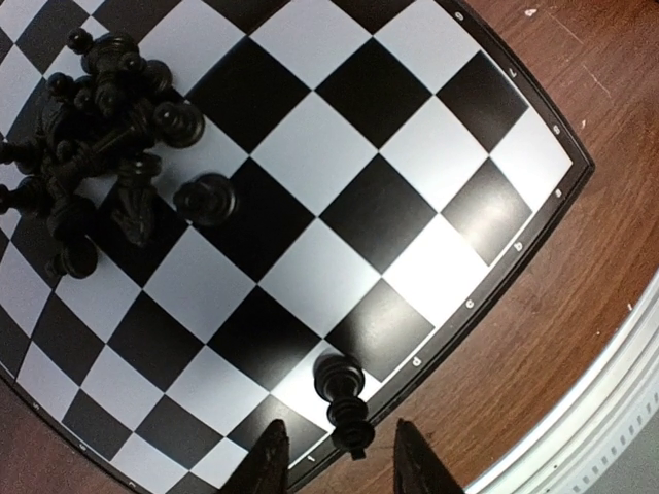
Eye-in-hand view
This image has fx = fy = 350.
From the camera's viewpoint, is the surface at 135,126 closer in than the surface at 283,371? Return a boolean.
true
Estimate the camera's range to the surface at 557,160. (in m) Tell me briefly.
Its depth is about 0.126 m.
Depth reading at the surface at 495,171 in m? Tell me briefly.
0.124 m.
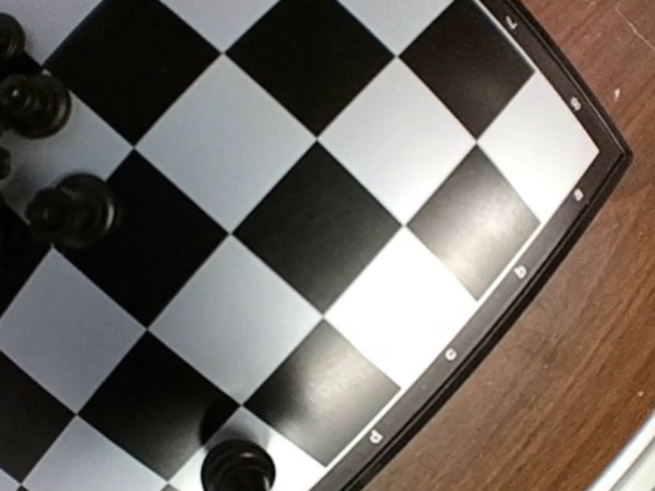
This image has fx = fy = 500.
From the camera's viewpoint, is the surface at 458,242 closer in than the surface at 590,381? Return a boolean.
true
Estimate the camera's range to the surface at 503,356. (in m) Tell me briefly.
Its depth is about 0.160 m.
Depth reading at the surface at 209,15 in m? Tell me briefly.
0.113 m.
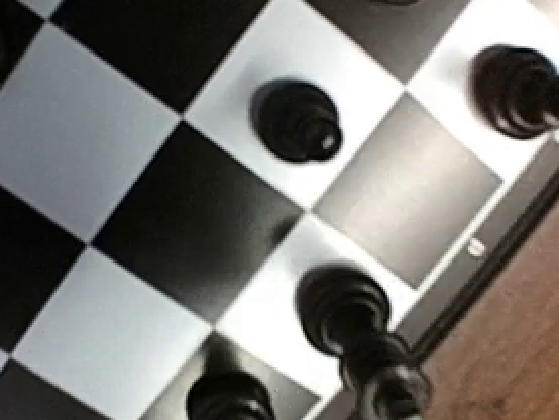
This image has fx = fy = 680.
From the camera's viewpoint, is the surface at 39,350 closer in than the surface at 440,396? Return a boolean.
true
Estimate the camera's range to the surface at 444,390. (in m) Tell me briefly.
Its depth is about 0.176 m.
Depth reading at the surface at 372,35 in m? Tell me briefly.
0.129 m.
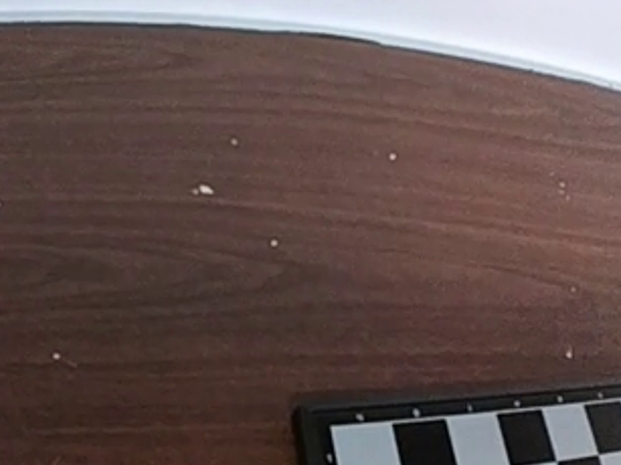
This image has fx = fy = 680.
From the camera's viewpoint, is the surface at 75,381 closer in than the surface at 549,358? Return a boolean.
true
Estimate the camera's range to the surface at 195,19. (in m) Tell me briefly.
Its depth is about 0.533 m.
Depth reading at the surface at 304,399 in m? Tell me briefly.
0.348 m.
